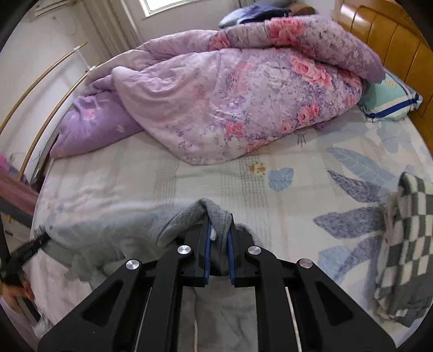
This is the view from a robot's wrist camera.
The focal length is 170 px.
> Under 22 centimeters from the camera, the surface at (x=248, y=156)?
nope
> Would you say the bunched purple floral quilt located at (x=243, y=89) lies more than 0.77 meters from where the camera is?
nope
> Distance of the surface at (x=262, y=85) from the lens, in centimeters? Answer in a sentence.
The surface at (x=262, y=85) sits 36.2 centimeters from the camera.
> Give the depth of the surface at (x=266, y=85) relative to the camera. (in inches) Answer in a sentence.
The depth of the surface at (x=266, y=85) is 14.1 inches.
